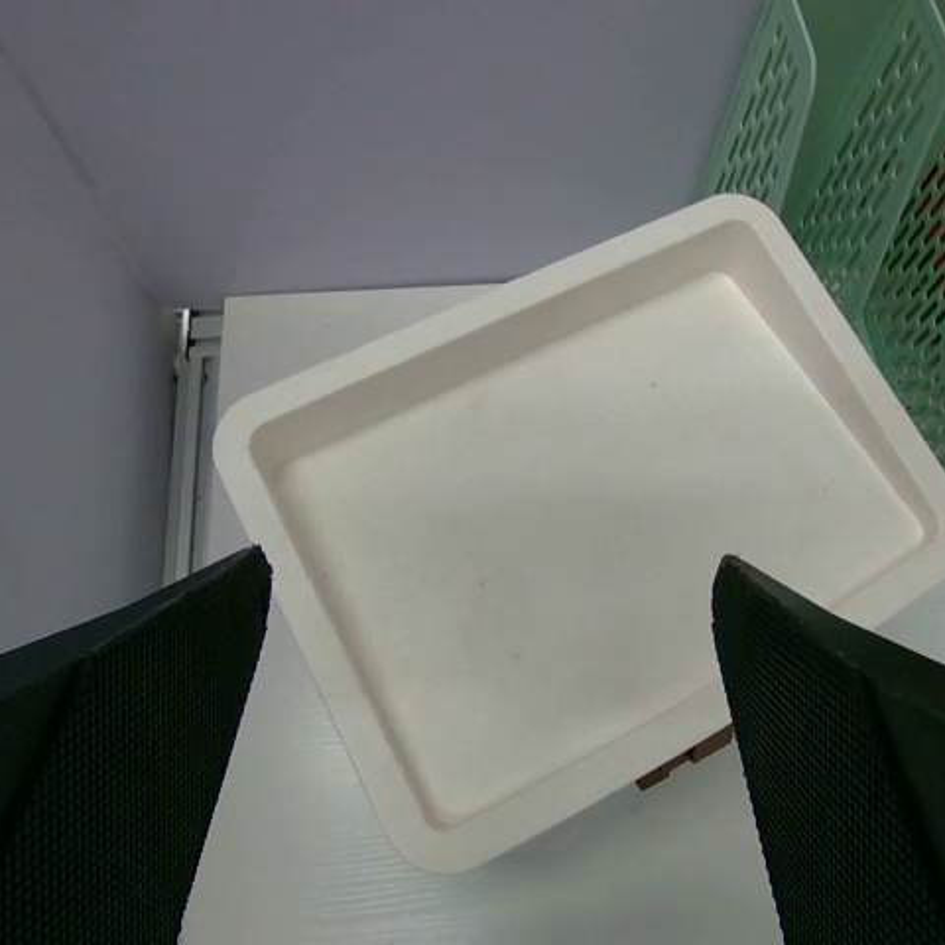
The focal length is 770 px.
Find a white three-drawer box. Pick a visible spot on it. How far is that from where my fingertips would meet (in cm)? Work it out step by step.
Where the fingertips would meet: pixel (486, 569), depth: about 14.9 cm
White three-drawer box: pixel (579, 495), depth: about 33.5 cm
Forward = object depth - fingertip depth = 33.5 - 14.9 = 18.6 cm
Right of the fingertips: about 3.3 cm
Down from the fingertips: about -1.0 cm
Straight-line distance = sqrt(forward^2 + right^2 + down^2) = sqrt(18.6^2 + 3.3^2 + (-1.0)^2) = 18.9 cm
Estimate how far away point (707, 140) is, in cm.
54.8
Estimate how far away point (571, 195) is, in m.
0.584
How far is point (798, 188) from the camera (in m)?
0.579
